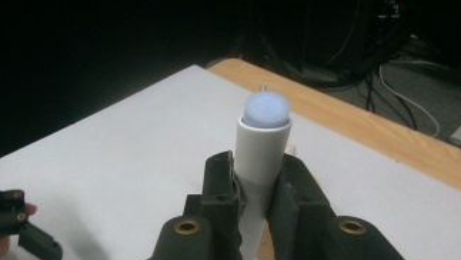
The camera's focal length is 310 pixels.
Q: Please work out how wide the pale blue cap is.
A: About 11 mm
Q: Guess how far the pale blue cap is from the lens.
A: About 80 mm
